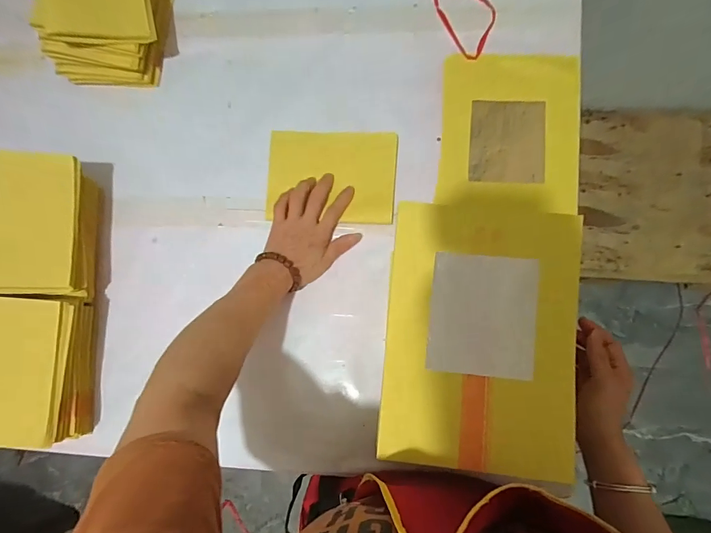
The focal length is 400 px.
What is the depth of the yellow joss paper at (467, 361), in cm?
34.3
